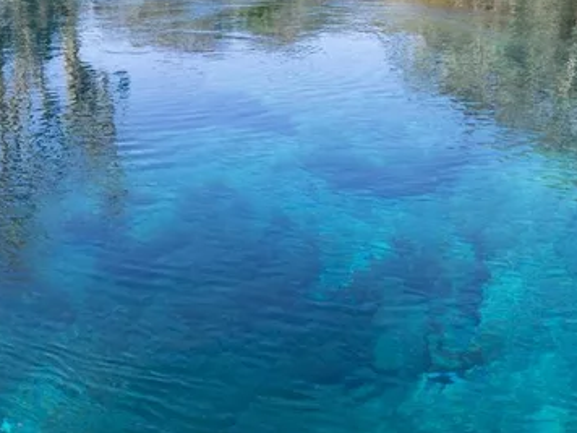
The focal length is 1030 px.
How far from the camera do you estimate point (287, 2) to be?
17.3 metres

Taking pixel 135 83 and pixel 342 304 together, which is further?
pixel 135 83

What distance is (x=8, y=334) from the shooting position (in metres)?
6.11

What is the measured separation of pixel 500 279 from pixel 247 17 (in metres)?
9.72

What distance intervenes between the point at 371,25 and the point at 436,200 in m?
7.36

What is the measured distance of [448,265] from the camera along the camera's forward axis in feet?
24.1

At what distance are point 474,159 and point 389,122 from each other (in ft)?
4.54

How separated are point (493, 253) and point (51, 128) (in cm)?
449

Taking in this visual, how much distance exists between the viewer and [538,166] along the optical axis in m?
9.26

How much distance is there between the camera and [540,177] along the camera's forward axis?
899 centimetres

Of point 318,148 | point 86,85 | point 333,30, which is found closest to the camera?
point 318,148

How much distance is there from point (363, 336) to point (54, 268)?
215 cm

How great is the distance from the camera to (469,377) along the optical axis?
6.09 m

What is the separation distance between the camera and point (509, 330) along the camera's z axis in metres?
6.60

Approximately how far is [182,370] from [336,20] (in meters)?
10.6

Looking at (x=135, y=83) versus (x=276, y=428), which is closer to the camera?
(x=276, y=428)

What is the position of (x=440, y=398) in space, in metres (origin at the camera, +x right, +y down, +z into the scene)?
(0.82, 1.00, 5.87)

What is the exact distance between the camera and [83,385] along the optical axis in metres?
5.70

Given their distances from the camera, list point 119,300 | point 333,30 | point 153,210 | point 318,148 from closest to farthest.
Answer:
point 119,300, point 153,210, point 318,148, point 333,30

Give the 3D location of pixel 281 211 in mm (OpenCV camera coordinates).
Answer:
(-64, -40, 8132)

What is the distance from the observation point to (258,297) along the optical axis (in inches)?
266

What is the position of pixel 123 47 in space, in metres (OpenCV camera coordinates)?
(-2.18, -2.24, 13.48)
